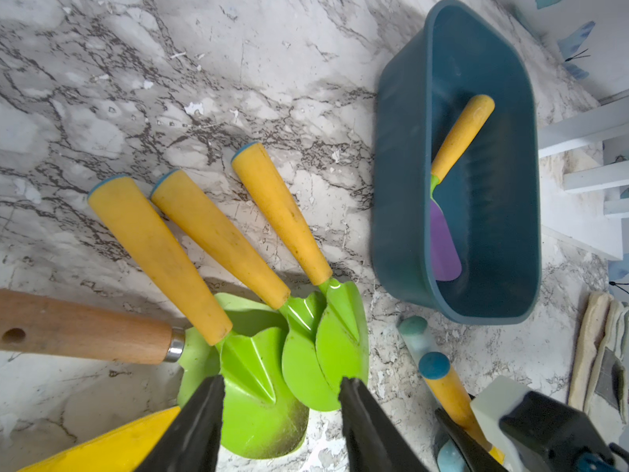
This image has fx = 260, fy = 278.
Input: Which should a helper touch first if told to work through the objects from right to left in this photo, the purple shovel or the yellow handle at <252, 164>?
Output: the purple shovel
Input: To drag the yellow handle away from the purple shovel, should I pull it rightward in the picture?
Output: no
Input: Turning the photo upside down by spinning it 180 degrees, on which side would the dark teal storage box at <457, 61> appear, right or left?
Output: left
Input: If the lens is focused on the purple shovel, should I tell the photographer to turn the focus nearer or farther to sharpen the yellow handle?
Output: nearer
